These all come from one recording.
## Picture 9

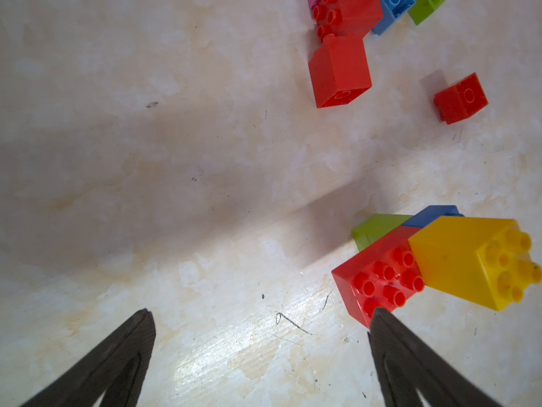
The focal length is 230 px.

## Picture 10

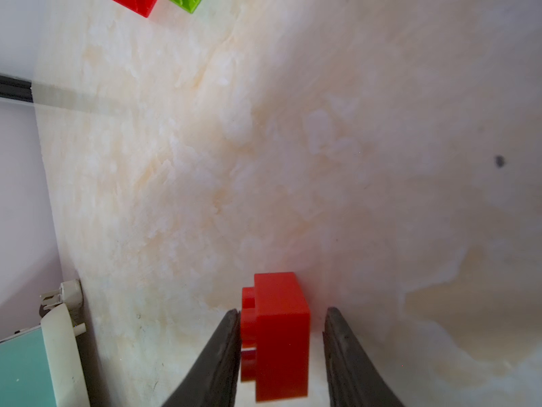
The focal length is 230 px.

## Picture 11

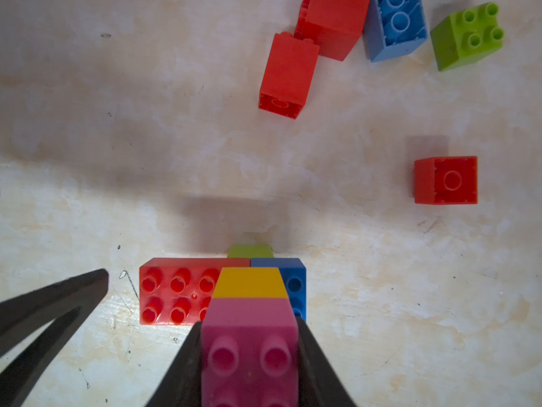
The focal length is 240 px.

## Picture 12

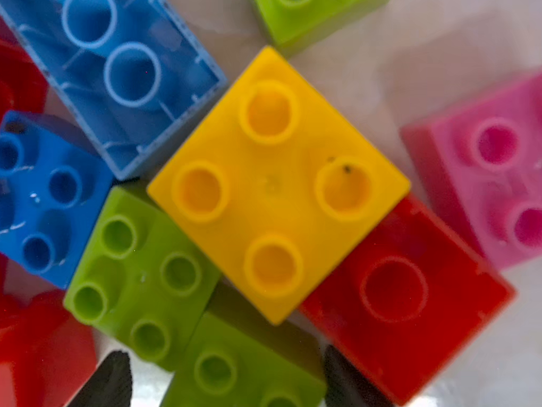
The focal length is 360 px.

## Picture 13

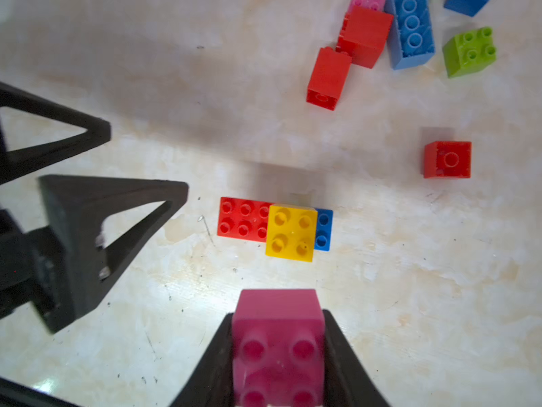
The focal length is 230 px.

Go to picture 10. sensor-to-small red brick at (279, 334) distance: 0.082 m
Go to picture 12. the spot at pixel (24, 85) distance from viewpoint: 0.090 m
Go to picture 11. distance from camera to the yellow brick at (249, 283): 0.107 m
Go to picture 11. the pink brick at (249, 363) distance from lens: 0.077 m
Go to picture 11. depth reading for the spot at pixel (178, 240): 0.179 m
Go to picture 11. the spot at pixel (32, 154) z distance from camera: 0.165 m
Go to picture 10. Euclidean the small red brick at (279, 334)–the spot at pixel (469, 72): 0.100 m
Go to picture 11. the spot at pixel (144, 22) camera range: 0.168 m
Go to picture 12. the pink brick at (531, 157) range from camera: 0.078 m
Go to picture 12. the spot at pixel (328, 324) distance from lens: 0.076 m
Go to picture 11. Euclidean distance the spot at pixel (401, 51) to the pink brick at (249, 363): 0.207 m
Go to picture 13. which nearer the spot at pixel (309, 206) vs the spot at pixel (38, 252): The spot at pixel (38, 252)
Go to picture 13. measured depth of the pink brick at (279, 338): 0.078 m
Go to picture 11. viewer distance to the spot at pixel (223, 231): 0.182 m
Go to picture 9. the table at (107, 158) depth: 0.149 m
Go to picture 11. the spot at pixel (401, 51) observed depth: 0.179 m
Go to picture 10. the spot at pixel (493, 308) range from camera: 0.067 m
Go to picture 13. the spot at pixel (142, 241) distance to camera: 0.142 m
